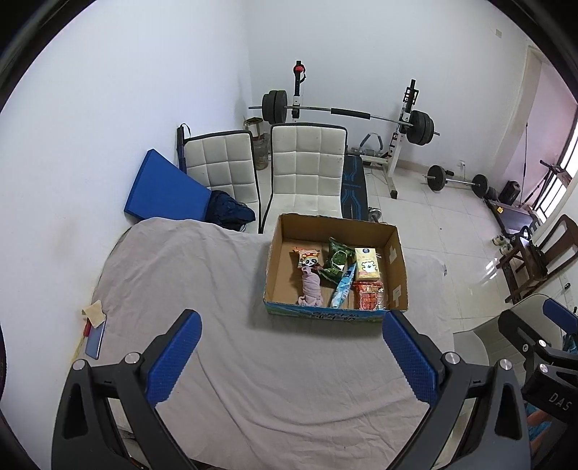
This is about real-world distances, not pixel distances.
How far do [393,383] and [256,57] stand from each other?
2452 mm

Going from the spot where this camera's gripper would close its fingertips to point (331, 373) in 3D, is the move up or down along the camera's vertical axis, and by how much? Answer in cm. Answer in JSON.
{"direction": "down", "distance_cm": 27.7}

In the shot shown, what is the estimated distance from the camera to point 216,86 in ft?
3.959

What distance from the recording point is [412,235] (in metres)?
1.684

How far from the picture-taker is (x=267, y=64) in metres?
1.581

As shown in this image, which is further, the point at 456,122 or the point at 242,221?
the point at 456,122

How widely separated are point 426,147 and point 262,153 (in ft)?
6.036

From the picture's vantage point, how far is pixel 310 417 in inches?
15.82

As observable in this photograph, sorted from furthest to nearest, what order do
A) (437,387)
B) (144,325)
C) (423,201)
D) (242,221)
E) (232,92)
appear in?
(423,201) → (232,92) → (242,221) → (144,325) → (437,387)

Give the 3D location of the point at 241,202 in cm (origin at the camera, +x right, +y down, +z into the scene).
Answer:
(-28.5, -25.2, 127.0)

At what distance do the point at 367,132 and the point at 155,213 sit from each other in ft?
6.737

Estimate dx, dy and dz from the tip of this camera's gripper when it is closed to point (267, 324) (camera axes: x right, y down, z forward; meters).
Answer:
(-0.057, 0.170, 0.415)

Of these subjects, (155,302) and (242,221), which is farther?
(242,221)

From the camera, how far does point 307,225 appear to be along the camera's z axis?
646mm

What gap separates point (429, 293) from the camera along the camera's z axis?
1.926 ft

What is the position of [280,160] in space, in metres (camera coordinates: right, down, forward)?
(-0.051, -0.468, 1.166)

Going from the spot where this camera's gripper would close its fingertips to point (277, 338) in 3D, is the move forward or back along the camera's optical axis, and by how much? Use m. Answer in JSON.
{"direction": "forward", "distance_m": 0.395}

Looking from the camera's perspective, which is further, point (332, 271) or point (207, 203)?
point (207, 203)

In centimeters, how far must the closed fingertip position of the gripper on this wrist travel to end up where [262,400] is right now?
44.8

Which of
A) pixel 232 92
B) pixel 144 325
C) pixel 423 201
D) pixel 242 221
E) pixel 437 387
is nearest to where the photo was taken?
pixel 437 387

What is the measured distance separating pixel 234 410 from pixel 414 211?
2080mm

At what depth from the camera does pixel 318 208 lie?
1.256 metres

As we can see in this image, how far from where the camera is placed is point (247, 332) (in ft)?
1.745

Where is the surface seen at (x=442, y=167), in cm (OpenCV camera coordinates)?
(185.9, -95.0, 212.0)

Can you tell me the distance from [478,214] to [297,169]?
2298 millimetres

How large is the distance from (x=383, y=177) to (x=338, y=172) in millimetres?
1253

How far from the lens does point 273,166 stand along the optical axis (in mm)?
1191
